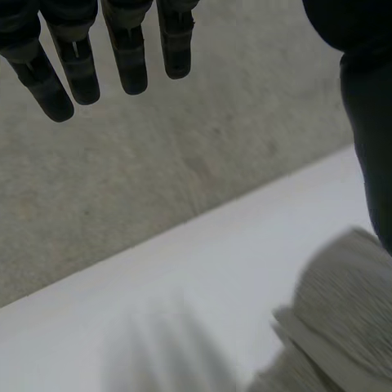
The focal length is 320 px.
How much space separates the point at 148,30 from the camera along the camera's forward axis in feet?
2.006

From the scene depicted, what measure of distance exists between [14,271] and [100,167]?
248 millimetres

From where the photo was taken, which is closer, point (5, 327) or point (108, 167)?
point (5, 327)

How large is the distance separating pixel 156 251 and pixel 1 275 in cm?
28.8

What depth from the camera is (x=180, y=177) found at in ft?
2.167

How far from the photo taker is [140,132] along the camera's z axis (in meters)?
0.625

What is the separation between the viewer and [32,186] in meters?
0.571

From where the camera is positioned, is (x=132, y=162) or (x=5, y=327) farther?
(x=132, y=162)

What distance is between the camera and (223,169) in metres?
0.690

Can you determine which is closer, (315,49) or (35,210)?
(35,210)

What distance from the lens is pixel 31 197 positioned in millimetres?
572

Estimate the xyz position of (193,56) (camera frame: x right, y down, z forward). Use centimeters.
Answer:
(-0.6, -28.1, 64.4)

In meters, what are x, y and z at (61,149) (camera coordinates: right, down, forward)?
(-0.247, -0.085, 0.581)

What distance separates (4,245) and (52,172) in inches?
6.29

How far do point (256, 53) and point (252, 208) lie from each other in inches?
13.29

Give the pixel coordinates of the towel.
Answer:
(367,314)

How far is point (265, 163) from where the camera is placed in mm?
721

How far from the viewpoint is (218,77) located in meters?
0.666
